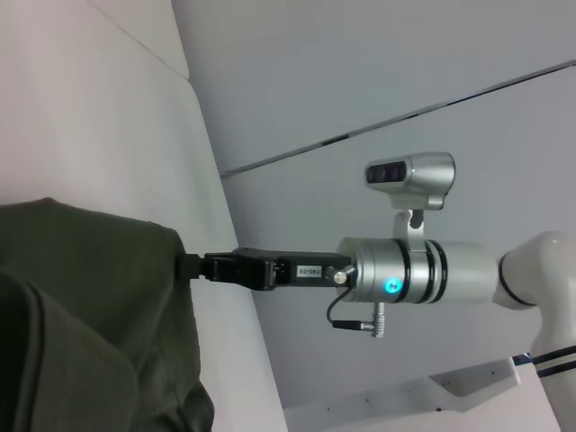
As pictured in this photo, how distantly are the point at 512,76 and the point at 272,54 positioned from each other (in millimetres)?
341

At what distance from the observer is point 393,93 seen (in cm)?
78.9

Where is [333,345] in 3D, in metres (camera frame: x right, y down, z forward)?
(0.077, 0.187, 0.816)

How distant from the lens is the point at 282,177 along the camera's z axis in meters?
0.826

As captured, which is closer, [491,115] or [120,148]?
[120,148]

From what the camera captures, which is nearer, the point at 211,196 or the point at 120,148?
the point at 120,148

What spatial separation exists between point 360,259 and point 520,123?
16.16 inches

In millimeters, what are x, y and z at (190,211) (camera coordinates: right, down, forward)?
(-109, -9, 650)

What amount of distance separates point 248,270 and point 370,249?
114 millimetres

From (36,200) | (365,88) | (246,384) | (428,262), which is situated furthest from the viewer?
(365,88)

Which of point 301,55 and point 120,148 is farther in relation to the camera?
point 301,55

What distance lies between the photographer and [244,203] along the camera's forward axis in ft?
2.752

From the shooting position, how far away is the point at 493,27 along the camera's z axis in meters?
0.758

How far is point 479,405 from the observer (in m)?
1.989

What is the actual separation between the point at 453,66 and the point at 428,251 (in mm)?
375

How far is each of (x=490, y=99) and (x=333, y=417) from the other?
56.70 inches

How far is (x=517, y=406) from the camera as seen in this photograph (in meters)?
2.086

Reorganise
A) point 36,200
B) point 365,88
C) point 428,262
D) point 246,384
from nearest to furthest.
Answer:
point 36,200, point 428,262, point 246,384, point 365,88

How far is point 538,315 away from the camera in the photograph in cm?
75.2

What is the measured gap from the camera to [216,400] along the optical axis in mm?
562

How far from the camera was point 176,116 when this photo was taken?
2.329 feet

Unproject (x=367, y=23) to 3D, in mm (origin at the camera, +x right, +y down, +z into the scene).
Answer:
(124, -283, 796)

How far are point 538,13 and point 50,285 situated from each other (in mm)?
714
